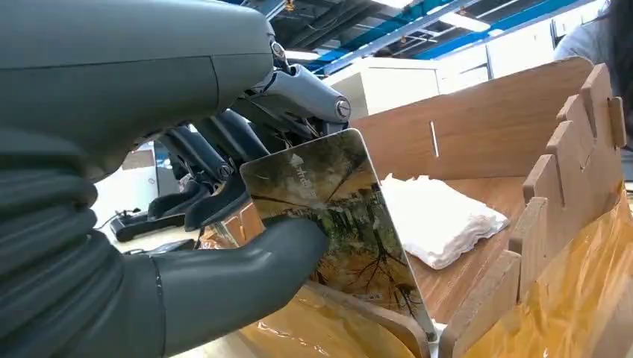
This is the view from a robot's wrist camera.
From the viewpoint of this photo, point (618, 223) is 5.3 inches away.
The vector from point (611, 156) to point (578, 344) has a length of 3.4 inches.
Seen from the camera, point (582, 242) lies at a depth of 4.6 inches.
When point (578, 344) and point (518, 282) are compared by distance to the camera, the closer is point (518, 282).
From point (582, 242) to point (609, 306) it is 1.2 inches.
The depth offset of point (611, 156) relative to point (473, 335) is 2.8 inches.
